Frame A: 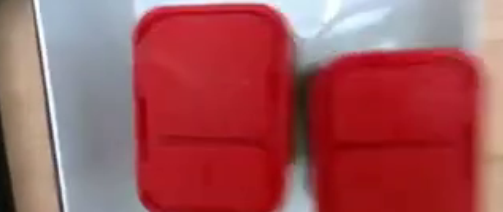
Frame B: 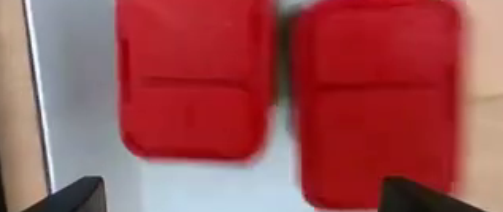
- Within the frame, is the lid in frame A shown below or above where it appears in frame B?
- Below.
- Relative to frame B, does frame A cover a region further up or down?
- Up.
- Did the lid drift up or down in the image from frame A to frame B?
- Up.
